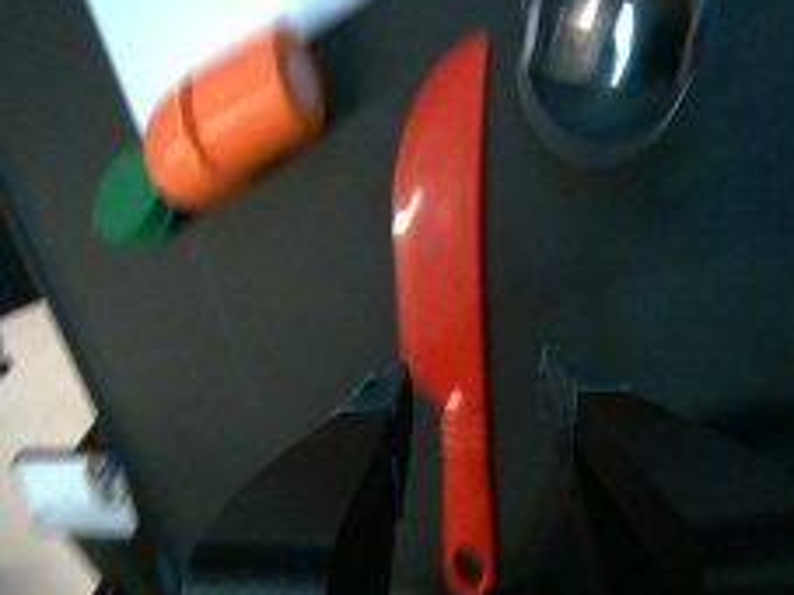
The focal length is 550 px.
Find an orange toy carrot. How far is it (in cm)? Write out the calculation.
Pixel: (232, 117)
Edge pixels: (151, 174), (316, 63)
Size in pixels = sqrt((316 - 151)**2 + (174 - 63)**2) = 199 px
Physical size ~ 7.6 cm
Depth = focal length * physical size / size in pixels = 550 * 7.6 / 199 = 21.0 cm
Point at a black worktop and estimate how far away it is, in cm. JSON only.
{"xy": [750, 264], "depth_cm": 20.3}
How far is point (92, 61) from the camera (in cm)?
25.6
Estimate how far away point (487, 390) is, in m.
0.251
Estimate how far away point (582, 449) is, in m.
0.120
